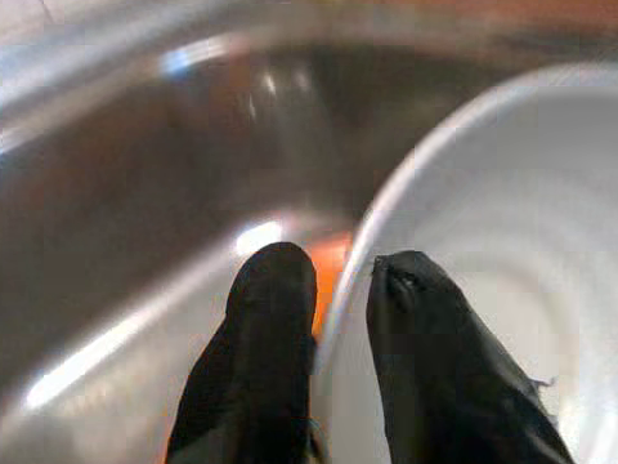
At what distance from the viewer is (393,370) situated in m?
0.080

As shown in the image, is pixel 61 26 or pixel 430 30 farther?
pixel 61 26

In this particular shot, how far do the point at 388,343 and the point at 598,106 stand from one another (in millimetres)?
82

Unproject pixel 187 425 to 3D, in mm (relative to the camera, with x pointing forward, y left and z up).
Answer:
(63, 15, -24)

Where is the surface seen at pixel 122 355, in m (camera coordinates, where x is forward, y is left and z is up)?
(0.331, 0.119, -0.079)

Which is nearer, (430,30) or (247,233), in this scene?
(430,30)

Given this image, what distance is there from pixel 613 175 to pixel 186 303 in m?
0.276

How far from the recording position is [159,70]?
316mm

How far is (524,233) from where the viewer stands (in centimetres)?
14.3

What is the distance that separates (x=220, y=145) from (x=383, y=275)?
28.1 centimetres

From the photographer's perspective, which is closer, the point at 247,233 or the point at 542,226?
the point at 542,226

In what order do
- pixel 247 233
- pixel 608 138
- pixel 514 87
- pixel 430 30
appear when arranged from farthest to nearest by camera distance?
pixel 247 233 → pixel 430 30 → pixel 608 138 → pixel 514 87

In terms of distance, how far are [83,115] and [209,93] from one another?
0.078 metres

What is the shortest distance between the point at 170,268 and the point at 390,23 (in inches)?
8.36

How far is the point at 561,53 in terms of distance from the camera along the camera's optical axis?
23.1 centimetres

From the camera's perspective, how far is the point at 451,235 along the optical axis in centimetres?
12.9

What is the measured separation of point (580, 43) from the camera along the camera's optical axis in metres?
0.232

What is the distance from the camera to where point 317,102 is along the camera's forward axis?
0.335 m

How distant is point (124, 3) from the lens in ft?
1.175

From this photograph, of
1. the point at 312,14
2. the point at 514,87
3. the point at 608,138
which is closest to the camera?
the point at 514,87

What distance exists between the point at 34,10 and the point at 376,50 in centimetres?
23.1

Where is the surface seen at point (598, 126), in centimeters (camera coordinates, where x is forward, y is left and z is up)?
(12.8, -7.0, 2.5)

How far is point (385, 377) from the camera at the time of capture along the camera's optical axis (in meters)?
0.083
